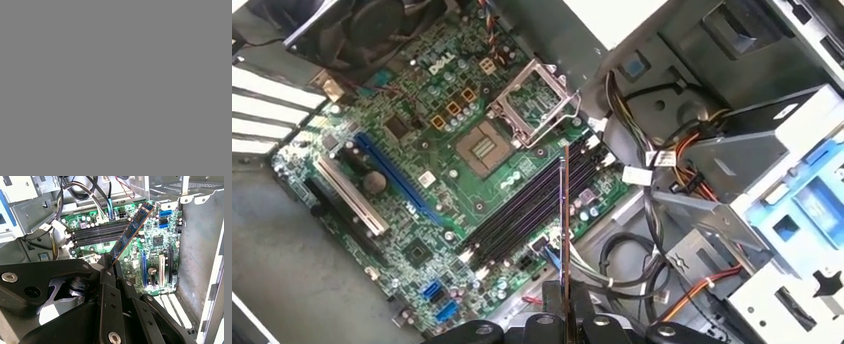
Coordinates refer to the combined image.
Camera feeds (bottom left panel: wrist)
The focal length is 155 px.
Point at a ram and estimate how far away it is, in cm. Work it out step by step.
Location: (133, 228)
Endpoints: (112, 257), (150, 203)
Apparent span = sqrt((150 - 112)^2 + (257 - 203)^2) = 66 px
Real span ≈ 5.8 cm
Depth = focal length * real span / apparent span = 155 * 5.8 / 66 = 13.6 cm
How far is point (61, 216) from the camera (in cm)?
31.8
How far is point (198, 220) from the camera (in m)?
0.26
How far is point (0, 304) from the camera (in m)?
0.07
